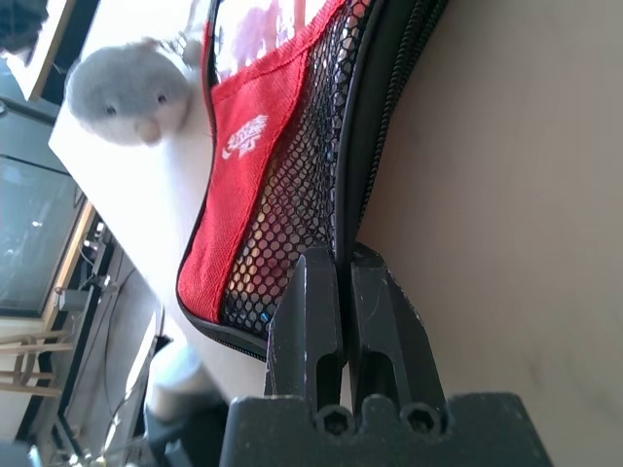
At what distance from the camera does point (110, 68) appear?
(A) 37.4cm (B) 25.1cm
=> (B)
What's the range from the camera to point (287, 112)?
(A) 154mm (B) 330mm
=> (A)
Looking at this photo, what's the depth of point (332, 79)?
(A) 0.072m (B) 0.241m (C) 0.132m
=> (C)
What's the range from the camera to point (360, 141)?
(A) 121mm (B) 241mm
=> (A)
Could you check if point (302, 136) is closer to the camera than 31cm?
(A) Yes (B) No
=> (A)
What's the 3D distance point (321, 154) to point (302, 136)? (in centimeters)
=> 1.6cm
